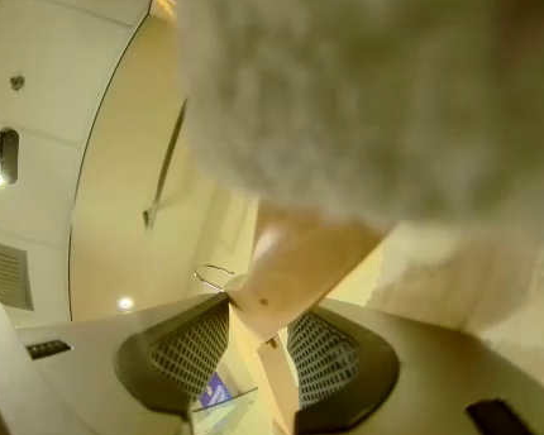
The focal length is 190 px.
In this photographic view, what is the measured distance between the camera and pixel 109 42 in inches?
16.87

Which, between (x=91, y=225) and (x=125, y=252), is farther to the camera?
(x=125, y=252)

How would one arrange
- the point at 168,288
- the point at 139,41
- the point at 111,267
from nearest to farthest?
the point at 139,41
the point at 111,267
the point at 168,288

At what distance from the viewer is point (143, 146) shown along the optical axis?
0.66m

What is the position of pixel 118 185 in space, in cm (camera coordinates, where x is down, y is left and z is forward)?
(-11.6, 62.8, 63.8)

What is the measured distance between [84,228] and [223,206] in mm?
609

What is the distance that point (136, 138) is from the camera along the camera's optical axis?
0.63m

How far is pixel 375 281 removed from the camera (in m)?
0.32

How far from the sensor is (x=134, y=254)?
75.9cm

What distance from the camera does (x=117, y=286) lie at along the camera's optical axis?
0.74 meters

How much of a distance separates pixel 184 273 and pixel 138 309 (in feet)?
1.03

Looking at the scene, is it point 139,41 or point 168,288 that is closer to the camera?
point 139,41

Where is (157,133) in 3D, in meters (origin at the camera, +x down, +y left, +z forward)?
(-0.345, 0.482, 0.672)

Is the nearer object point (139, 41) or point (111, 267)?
point (139, 41)

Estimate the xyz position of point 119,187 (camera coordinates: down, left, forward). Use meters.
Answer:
(-0.106, 0.626, 0.645)

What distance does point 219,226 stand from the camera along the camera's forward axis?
0.78 m

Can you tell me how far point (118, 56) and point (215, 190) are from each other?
75.2cm

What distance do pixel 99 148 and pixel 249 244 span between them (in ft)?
2.28

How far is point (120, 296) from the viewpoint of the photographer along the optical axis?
75.9 cm

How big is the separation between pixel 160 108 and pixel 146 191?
1.199ft

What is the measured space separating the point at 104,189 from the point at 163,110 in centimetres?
41.3

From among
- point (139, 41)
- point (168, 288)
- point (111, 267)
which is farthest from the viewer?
point (168, 288)

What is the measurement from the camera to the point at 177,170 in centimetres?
77.6
